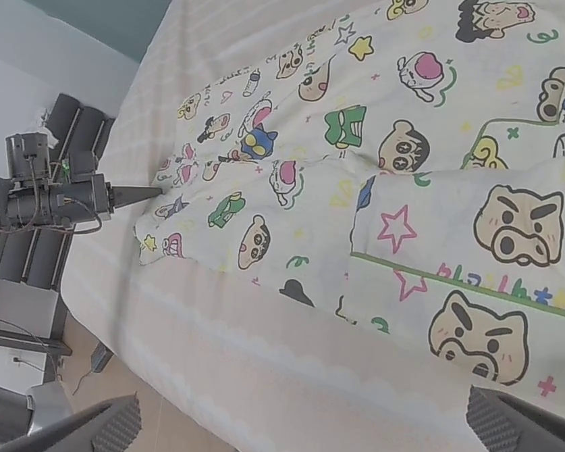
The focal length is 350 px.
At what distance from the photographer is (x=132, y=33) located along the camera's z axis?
197.5 cm

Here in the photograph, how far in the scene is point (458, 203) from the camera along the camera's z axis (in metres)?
0.175

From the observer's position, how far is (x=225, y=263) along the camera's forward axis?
339mm

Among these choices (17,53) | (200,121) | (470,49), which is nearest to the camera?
(470,49)

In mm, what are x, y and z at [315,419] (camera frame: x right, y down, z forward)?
(23, 138, 230)

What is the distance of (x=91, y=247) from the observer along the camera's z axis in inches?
27.81

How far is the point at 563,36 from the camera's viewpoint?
175 mm

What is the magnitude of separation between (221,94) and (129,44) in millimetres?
2122

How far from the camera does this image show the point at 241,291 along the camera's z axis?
320 mm

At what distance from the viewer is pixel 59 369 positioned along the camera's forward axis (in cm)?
202.2

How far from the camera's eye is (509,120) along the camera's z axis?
18.6 cm

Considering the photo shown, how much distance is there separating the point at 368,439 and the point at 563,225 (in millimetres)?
170

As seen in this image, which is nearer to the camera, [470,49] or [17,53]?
[470,49]

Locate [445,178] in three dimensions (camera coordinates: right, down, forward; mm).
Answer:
(92, -27, 186)

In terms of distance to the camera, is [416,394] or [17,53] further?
[17,53]

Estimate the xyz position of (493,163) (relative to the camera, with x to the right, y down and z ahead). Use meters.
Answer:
(0.129, -0.038, 0.192)

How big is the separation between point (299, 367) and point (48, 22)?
8.458 ft

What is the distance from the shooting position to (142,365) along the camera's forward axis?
42.4 centimetres

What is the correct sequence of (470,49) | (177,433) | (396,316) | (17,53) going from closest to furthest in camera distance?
(396,316) < (470,49) < (177,433) < (17,53)

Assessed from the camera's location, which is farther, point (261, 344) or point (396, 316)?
point (261, 344)

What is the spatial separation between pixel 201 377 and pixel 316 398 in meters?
0.146

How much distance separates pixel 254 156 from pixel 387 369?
0.258 m

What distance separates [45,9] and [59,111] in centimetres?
67.1
